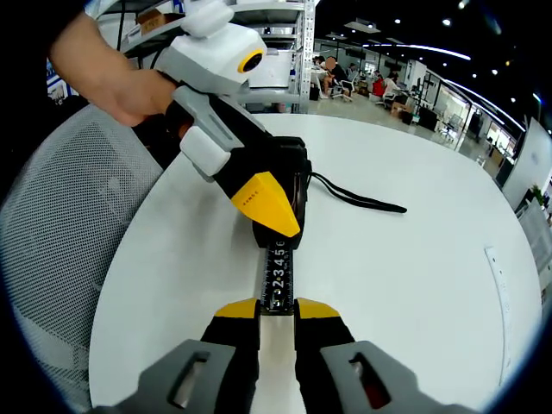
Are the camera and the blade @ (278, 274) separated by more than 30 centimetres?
no
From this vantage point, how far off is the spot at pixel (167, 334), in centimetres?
about 10.9 centimetres
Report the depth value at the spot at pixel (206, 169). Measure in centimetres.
about 13.3 centimetres
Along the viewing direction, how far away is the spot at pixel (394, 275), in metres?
about 0.151 metres
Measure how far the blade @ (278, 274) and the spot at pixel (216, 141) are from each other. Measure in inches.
about 4.3 inches
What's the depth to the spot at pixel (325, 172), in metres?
about 0.261 metres
